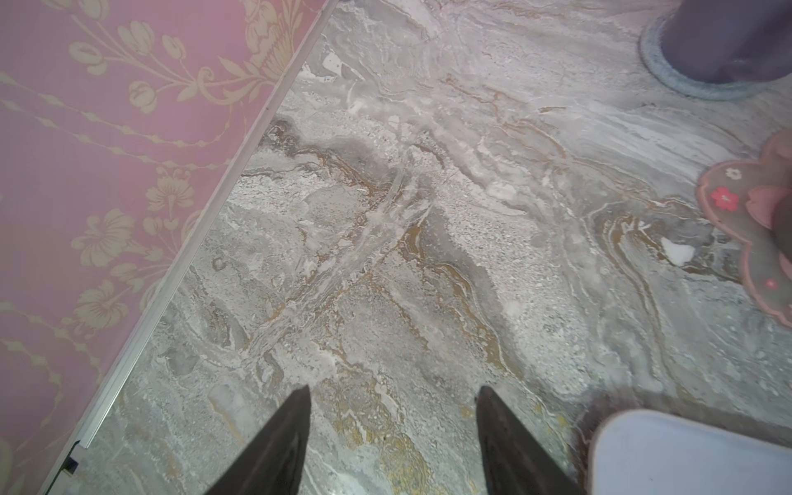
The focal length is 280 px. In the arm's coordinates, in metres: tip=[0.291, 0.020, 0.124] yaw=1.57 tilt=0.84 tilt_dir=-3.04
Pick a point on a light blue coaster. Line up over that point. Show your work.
Light blue coaster: at (703, 87)
Where the gripper would land: (409, 379)
Error right in the picture: about 0.259 m
Error up in the picture: about 0.211 m
Picture right, in the arm's axes = (cos(yaw), sin(yaw)) = (cos(1.57), sin(1.57)) = (0.001, 1.000)
Picture up, in the arm's axes = (-sin(yaw), cos(yaw)) = (-1.000, 0.001)
Move = error right * picture right + error up * picture up = 0.259 * (0.001, 1.000) + 0.211 * (-1.000, 0.001) = (-0.211, 0.259) m
Goal = tip + move = (0.291, 0.020) + (-0.211, 0.259) = (0.080, 0.279) m
Distance to move = sqrt((-0.211)^2 + 0.259^2) = 0.334 m
Lined up to begin with (within 0.02 m)? 0.334 >= 0.02, so no
